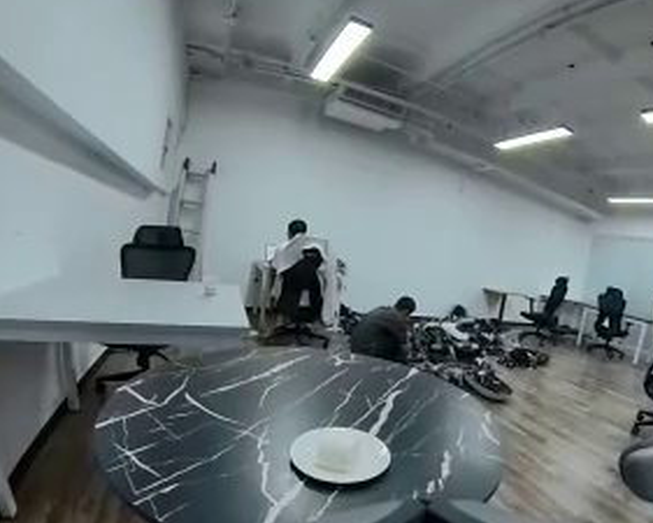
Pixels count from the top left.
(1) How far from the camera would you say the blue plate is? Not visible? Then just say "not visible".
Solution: not visible
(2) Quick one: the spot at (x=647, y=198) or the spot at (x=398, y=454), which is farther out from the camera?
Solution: the spot at (x=647, y=198)
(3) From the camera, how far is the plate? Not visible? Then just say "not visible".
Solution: 0.46 m
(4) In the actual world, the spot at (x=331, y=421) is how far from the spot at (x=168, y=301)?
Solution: 1.08 m
